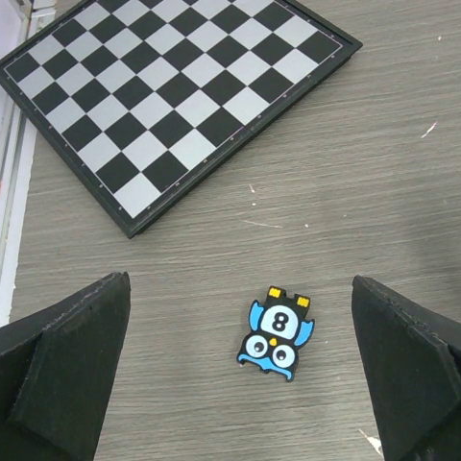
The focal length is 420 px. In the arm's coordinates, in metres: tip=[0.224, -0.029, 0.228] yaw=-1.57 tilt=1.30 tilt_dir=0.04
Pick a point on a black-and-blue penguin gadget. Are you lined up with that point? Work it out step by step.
Black-and-blue penguin gadget: pixel (281, 328)
Going straight down, the gripper lands at: (274, 357)
Gap right in the image ≈ 0.006 m
Gap up in the image ≈ 0.022 m
Image right, in the arm's axes = (cos(yaw), sin(yaw)) = (cos(-1.57), sin(-1.57)) = (0.001, -1.000)
Image up, in the arm's axes = (-sin(yaw), cos(yaw)) = (1.000, 0.001)
Move = gap right · image right + gap up · image up = 0.006 · (0.001, -1.000) + 0.022 · (1.000, 0.001) = (0.022, -0.006) m
Goal = tip + move = (0.224, -0.029) + (0.022, -0.006) = (0.246, -0.035) m
Length of the move = √(0.022² + (-0.006)²) = 0.023 m
Lined up (within 0.02 m)? 0.023 ≥ 0.02, so no
